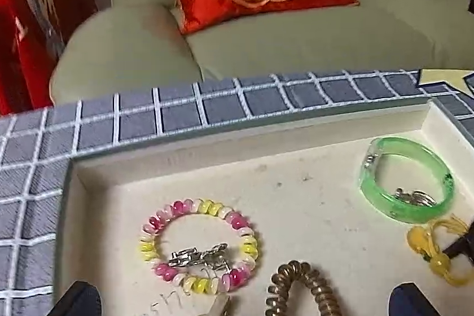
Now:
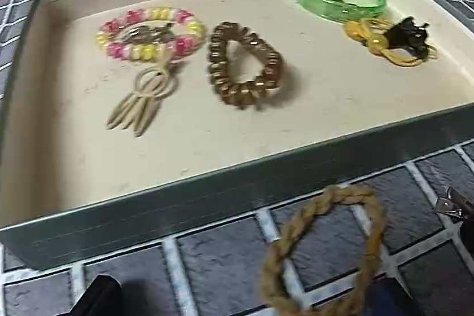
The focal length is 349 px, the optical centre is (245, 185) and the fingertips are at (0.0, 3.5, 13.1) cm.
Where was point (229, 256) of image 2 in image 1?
out of view
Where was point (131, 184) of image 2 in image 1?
out of view
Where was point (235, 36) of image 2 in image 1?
[297, 278]
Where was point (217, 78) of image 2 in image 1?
out of view
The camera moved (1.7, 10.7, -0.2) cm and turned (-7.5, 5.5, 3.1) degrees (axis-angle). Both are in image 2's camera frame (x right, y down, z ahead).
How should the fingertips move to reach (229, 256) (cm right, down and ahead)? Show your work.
Same point in image 1: out of view, so can't triangulate
Depth ≈ 13.0 cm
Right of the camera = (x - centre x) × depth / focal length = (229 - 245) × 13.0 / 349 = -0.6 cm
Down from the camera = (y - centre y) × depth / focal length = (256 - 185) × 13.0 / 349 = 2.6 cm
Offset = (right, down, depth) - fingertips = (-0.6, 2.6, 13.0) - (0.0, 3.5, 13.1) = (-0.6, -0.9, -0.1) cm
Between the fingers? yes
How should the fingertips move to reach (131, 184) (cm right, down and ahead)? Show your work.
Same point in image 1: out of view, so can't triangulate
Depth ≈ 14.3 cm
Right of the camera = (x - centre x) × depth / focal length = (131 - 245) × 14.3 / 349 = -4.7 cm
Down from the camera = (y - centre y) × depth / focal length = (184 - 185) × 14.3 / 349 = 0.0 cm
Offset = (right, down, depth) - fingertips = (-4.7, 0.0, 14.3) - (0.0, 3.5, 13.1) = (-4.7, -3.5, 1.2) cm
Between the fingers? no
